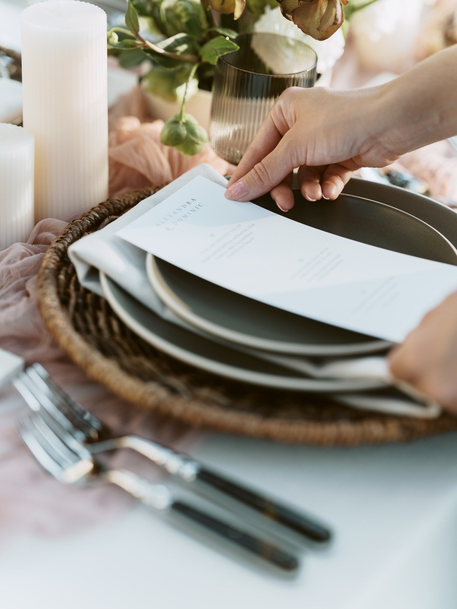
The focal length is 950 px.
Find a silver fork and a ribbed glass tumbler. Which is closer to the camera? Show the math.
Silver fork: pixel (157, 453), depth ≈ 53.6 cm
Ribbed glass tumbler: pixel (254, 87), depth ≈ 81.7 cm
Compare the depths: 53.6 < 81.7
Closer to the camera: silver fork
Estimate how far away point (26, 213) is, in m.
0.72
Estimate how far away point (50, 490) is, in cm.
53.6
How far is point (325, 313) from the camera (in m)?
0.56
